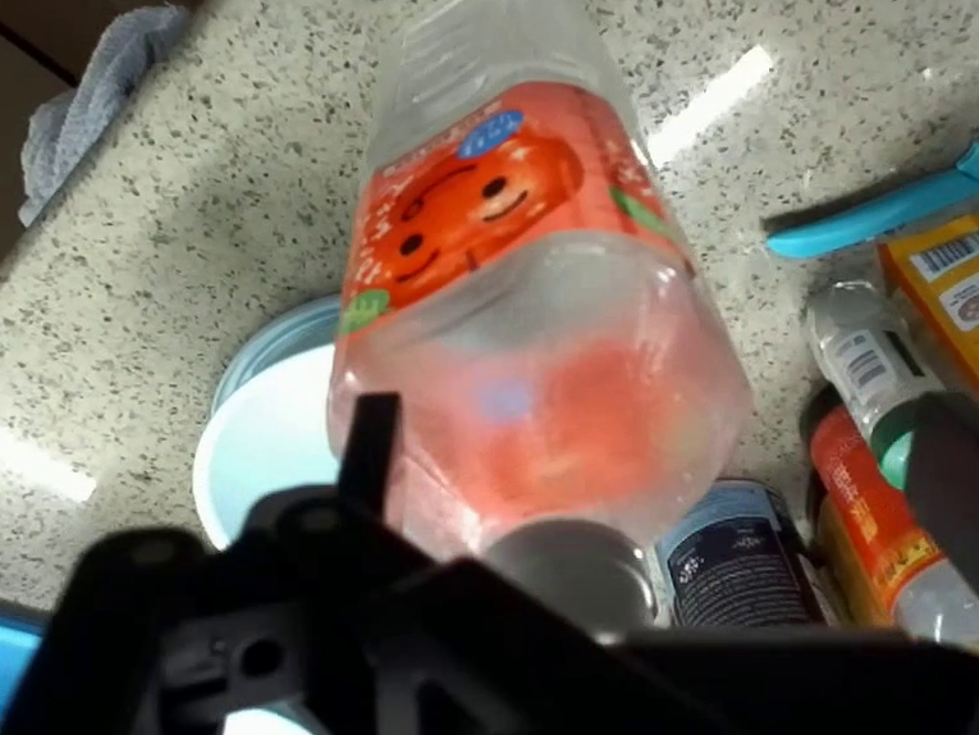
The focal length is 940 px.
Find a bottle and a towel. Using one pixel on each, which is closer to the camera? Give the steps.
Bottle: pixel (872, 366), depth ≈ 42.7 cm
Towel: pixel (69, 119), depth ≈ 49.9 cm
Depths: 42.7 < 49.9
Answer: bottle
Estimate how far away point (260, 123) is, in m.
0.417
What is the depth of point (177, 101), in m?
0.410
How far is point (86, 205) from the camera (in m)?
0.436
